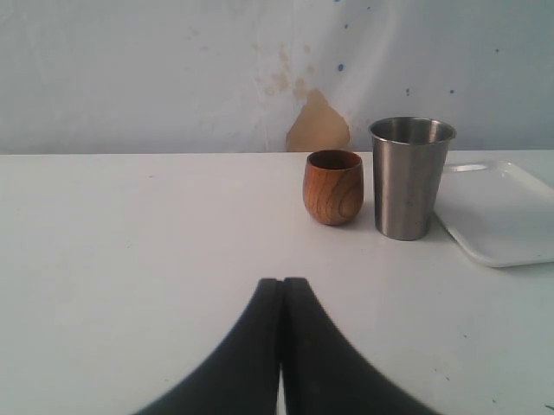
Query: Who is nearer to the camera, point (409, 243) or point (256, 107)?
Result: point (409, 243)
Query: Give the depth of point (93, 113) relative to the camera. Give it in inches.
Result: 29.3in
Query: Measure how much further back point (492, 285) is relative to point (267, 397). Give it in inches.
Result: 13.2in
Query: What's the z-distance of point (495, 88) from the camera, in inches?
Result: 27.7in
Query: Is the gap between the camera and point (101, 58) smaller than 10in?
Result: no
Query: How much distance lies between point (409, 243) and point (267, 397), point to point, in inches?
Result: 17.1in
